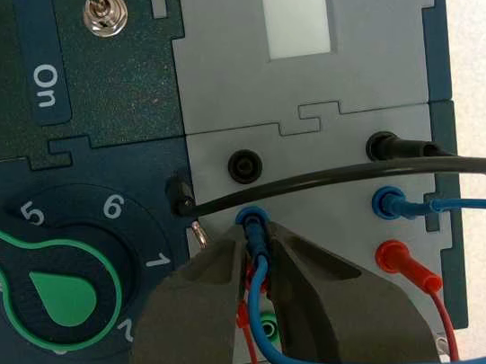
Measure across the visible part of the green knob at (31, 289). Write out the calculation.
True size ≈ 3.4 cm
Edges: (21, 335), (43, 242)
Size in the image = √((43 − 21)² + (335 − 242)²) = 96 px
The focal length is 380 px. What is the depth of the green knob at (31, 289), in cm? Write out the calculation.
Distance from the camera = focal length × true size ÷ size in the image = 380 × 3.4 ÷ 96 = 13.5 cm
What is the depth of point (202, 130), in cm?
15.0
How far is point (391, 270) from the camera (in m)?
0.156
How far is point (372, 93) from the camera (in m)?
0.151
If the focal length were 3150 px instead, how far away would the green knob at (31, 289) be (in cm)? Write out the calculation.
Distance from the camera = focal length × true size ÷ size in the image = 3150 × 3.4 ÷ 96 = 111.6 cm
